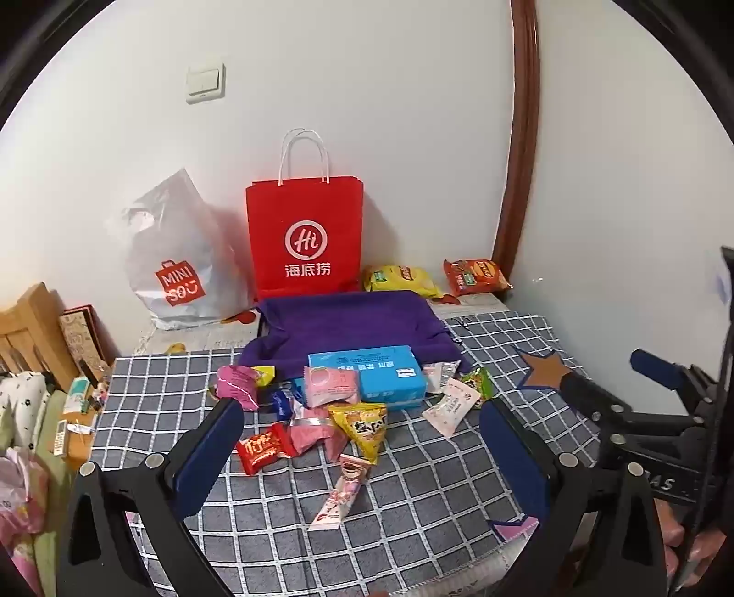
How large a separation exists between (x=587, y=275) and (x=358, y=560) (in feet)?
2.30

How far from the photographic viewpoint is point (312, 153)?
0.54 metres

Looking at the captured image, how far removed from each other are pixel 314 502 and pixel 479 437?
0.23 metres

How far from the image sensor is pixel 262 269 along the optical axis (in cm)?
55.5

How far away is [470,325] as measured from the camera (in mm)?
574

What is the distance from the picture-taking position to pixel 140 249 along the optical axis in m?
0.40

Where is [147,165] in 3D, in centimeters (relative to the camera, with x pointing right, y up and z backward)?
(-48.5, 34.7, -42.8)

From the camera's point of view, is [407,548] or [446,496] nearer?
[407,548]

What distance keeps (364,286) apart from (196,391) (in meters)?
0.43

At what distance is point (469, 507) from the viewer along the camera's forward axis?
0.26 meters

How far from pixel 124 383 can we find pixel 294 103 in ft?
2.12

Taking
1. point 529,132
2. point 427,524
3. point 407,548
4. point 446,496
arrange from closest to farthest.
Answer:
point 407,548
point 427,524
point 446,496
point 529,132

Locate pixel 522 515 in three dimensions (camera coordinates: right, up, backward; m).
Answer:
(0.198, -0.243, -0.243)

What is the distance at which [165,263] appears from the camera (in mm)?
439

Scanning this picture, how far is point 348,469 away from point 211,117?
68.6cm

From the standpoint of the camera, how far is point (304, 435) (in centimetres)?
31.2

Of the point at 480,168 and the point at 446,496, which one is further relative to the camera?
the point at 480,168

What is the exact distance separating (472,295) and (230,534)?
0.73 meters

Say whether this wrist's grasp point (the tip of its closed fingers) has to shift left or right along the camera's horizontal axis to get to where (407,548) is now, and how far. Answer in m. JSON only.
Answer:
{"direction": "right", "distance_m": 0.049}

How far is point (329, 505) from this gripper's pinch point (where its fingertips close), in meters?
0.19

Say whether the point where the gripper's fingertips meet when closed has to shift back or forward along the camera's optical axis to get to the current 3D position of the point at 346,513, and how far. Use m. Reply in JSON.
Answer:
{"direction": "forward", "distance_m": 0.101}

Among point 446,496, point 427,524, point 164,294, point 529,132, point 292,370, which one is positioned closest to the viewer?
point 427,524

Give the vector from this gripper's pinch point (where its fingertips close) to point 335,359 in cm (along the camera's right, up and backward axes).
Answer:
(-3.7, -2.2, -26.6)

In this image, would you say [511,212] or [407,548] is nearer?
[407,548]

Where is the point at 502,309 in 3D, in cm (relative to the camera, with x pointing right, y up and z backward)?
(35.9, 2.4, -65.9)

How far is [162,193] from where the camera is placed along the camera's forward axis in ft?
1.14

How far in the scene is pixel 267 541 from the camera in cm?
22.1
